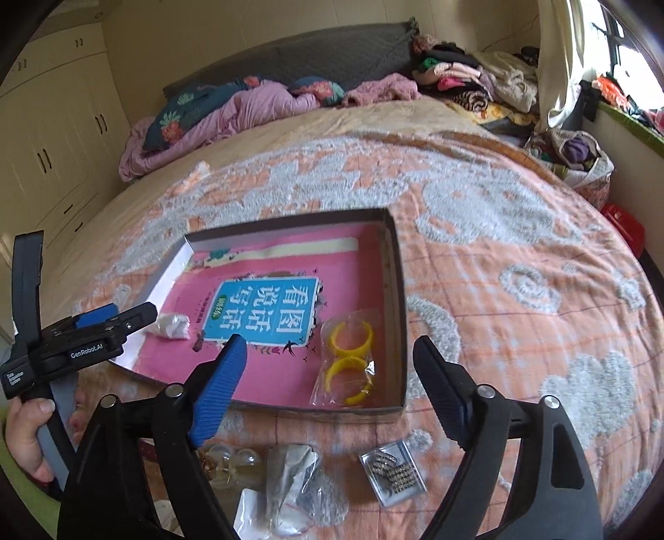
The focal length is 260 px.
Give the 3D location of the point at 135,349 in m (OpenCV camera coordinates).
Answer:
(-0.237, 0.093, 0.235)

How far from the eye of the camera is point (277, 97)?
1157 mm

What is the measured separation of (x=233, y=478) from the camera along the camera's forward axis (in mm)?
129

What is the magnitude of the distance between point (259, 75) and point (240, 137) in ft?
2.559

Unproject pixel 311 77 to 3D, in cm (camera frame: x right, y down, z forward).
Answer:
(-10.4, -114.4, 116.9)

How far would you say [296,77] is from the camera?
1449 millimetres

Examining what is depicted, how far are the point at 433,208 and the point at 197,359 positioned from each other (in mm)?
347

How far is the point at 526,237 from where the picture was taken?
25.5 centimetres

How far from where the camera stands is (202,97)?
1116 mm

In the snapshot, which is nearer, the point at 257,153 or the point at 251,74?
the point at 257,153

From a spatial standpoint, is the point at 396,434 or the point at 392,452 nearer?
the point at 392,452

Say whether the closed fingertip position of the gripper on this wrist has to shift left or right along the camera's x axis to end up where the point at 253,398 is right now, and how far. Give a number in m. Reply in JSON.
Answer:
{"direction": "left", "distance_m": 0.064}

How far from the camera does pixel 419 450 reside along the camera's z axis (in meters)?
0.138

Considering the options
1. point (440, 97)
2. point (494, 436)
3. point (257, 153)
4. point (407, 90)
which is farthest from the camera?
point (440, 97)

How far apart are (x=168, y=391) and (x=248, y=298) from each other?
20.0 centimetres

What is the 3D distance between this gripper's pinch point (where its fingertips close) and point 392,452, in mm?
88

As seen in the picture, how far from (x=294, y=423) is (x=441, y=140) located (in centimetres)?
62.6

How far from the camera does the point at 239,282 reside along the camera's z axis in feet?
0.944

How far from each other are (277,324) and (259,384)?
0.202ft

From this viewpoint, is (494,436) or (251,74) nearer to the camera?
(494,436)

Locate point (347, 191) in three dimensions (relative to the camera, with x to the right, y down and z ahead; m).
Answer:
(0.030, -0.135, 0.411)

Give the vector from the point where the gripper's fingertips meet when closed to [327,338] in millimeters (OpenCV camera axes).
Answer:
(-3, 17, 74)

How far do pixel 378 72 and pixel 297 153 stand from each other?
1429 mm

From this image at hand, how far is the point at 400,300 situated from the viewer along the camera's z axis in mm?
197

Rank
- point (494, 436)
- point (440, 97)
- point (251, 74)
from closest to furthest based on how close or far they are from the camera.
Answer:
point (494, 436), point (440, 97), point (251, 74)

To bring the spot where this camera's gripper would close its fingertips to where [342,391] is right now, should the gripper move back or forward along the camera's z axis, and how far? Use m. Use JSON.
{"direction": "forward", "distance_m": 0.036}

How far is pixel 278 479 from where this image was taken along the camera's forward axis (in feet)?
0.405
